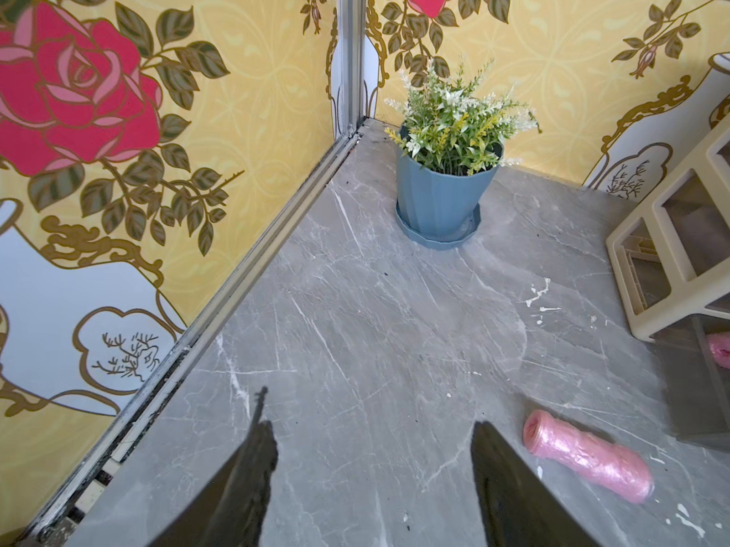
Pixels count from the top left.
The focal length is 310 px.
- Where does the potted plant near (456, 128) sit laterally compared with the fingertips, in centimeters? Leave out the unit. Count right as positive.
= +9.2
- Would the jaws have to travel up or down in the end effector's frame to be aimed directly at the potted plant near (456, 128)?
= up
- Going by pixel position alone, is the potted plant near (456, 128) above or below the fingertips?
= above
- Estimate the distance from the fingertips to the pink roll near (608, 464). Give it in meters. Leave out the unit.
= 0.314
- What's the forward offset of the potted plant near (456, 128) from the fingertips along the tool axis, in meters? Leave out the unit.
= 0.289
